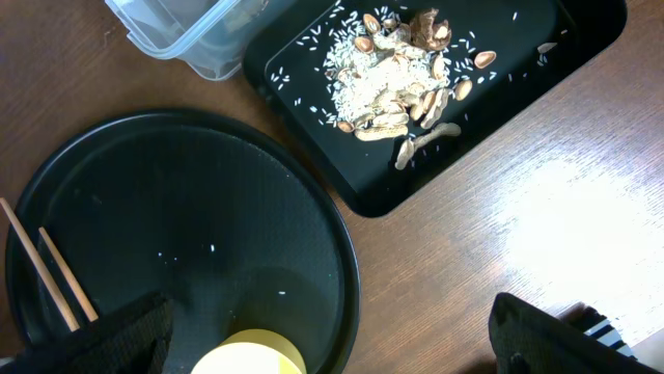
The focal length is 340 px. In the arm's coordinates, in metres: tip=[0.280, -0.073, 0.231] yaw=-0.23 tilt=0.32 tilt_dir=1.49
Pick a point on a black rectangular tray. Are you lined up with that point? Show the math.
Black rectangular tray: pixel (582, 24)
Where the gripper would land: (341, 198)
Offset right in the picture ≈ 0.208 m
Offset up in the picture ≈ 0.155 m
Picture right, in the arm's axes = (cos(yaw), sin(yaw)) = (cos(-0.23), sin(-0.23)) = (0.974, -0.228)
Picture up, in the arm's axes = (-sin(yaw), cos(yaw)) = (0.228, 0.974)
Move = offset right * picture right + offset up * picture up = 0.208 * (0.974, -0.228) + 0.155 * (0.228, 0.974) = (0.238, 0.104) m
New position = tip + move = (0.280, -0.073) + (0.238, 0.104) = (0.518, 0.031) m
Distance to move = sqrt(0.238^2 + 0.104^2) = 0.260 m
Lined up (within 0.02 m)? 0.260 >= 0.02, so no
